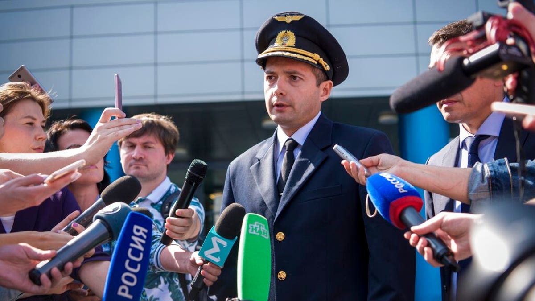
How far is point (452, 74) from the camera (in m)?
1.53
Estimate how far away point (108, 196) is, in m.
2.48
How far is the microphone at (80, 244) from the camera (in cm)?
168.7
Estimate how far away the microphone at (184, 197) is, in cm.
247.9
